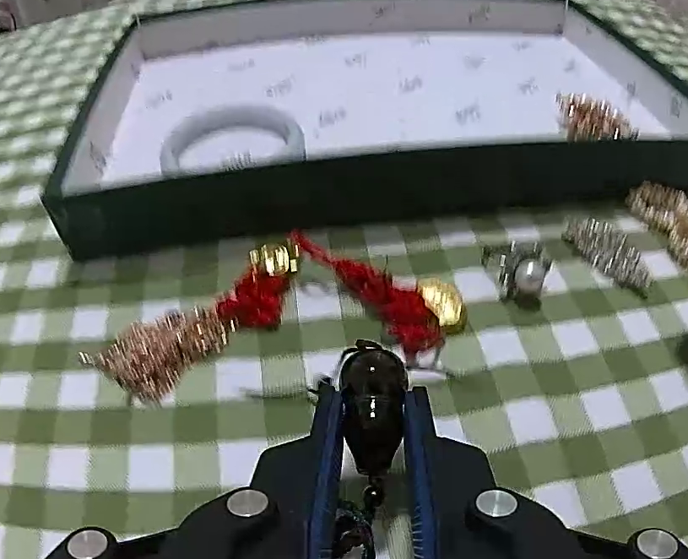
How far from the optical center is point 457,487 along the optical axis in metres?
0.085

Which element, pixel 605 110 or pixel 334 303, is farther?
pixel 605 110

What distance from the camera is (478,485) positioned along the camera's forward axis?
86 millimetres

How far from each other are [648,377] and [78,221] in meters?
0.216

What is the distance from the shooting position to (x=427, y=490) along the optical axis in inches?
3.37

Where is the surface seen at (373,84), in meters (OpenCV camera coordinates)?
(0.016, -0.114, 0.291)

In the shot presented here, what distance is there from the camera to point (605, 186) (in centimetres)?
21.3

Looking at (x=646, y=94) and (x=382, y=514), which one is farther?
(x=646, y=94)

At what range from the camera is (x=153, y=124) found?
0.267m

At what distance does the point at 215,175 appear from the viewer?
0.583 ft

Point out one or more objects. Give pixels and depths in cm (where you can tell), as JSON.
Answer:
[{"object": "dark glossy pendant", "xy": [371, 407], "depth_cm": 12.0}, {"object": "pale bangle", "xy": [233, 138]}]

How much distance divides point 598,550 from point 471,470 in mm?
29

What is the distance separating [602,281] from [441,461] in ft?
0.429

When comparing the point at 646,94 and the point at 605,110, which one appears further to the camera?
the point at 646,94

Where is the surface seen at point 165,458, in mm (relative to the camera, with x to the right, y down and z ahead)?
(-54, 53, 143)

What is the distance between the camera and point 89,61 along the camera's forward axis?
1.136ft

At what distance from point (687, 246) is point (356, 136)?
0.541 feet

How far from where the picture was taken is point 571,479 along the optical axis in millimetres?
135
